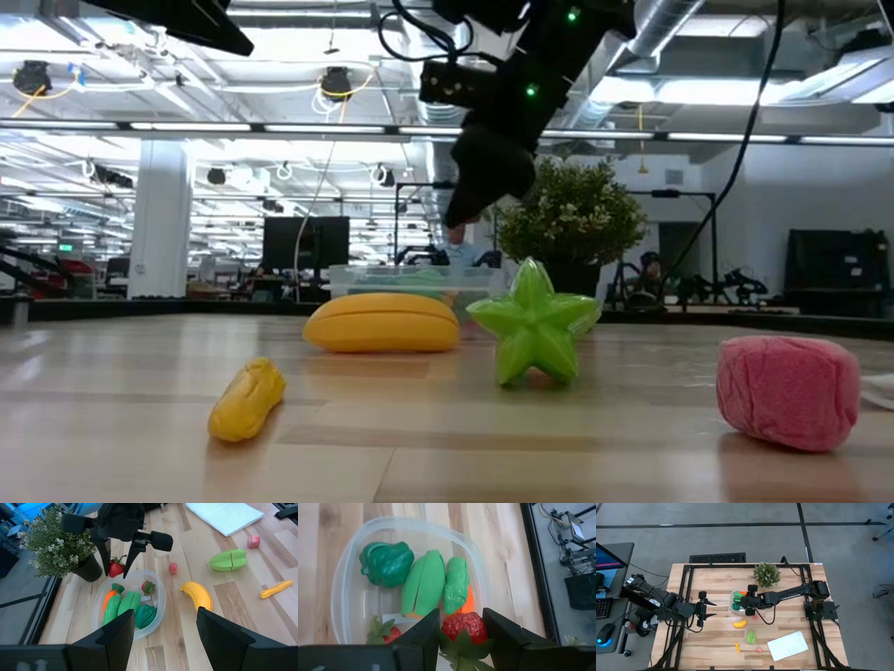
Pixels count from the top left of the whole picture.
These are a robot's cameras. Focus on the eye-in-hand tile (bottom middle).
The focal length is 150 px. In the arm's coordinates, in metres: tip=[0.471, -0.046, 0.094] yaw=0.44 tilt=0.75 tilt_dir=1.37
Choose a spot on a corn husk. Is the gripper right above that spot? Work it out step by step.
Corn husk: at (423, 582)
Spot straight below the gripper: (462, 613)
Gap right in the picture ≈ -0.011 m
Gap up in the picture ≈ 0.034 m
Picture right, in the arm's axes = (cos(yaw), sin(yaw)) = (cos(0.44), sin(0.44)) = (0.905, 0.426)
Picture up, in the arm's axes = (-sin(yaw), cos(yaw)) = (-0.426, 0.905)
Move = gap right × picture right + gap up × picture up = -0.011 × (0.905, 0.426) + 0.034 × (-0.426, 0.905) = (-0.024, 0.026) m
Goal = tip + move = (0.471, -0.046) + (-0.024, 0.026) = (0.447, -0.020) m
Distance to move = √((-0.024)² + 0.026²) = 0.035 m
Lined up (within 0.02 m)? 0.035 ≥ 0.02, so no
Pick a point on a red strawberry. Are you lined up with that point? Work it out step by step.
Red strawberry: at (464, 627)
Spot straight below the gripper: (462, 613)
Gap right in the picture ≈ -0.012 m
Gap up in the picture ≈ -0.009 m
Picture right, in the arm's axes = (cos(yaw), sin(yaw)) = (cos(0.44), sin(0.44)) = (0.905, 0.426)
Picture up, in the arm's axes = (-sin(yaw), cos(yaw)) = (-0.426, 0.905)
Move = gap right × picture right + gap up × picture up = -0.012 × (0.905, 0.426) + (-0.009) × (-0.426, 0.905) = (-0.007, -0.013) m
Goal = tip + move = (0.471, -0.046) + (-0.007, -0.013) = (0.464, -0.059) m
Distance to move = √((-0.007)² + (-0.013)²) = 0.015 m
Lined up (within 0.02 m)? 0.015 < 0.02, so yes
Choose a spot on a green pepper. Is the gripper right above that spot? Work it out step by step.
Green pepper: at (386, 562)
Spot straight below the gripper: (462, 613)
Gap right in the picture ≈ -0.048 m
Gap up in the picture ≈ 0.050 m
Picture right, in the arm's axes = (cos(yaw), sin(yaw)) = (cos(0.44), sin(0.44)) = (0.905, 0.426)
Picture up, in the arm's axes = (-sin(yaw), cos(yaw)) = (-0.426, 0.905)
Move = gap right × picture right + gap up × picture up = -0.048 × (0.905, 0.426) + 0.050 × (-0.426, 0.905) = (-0.065, 0.025) m
Goal = tip + move = (0.471, -0.046) + (-0.065, 0.025) = (0.406, -0.021) m
Distance to move = √((-0.065)² + 0.025²) = 0.070 m
Lined up (within 0.02 m)? 0.070 ≥ 0.02, so no
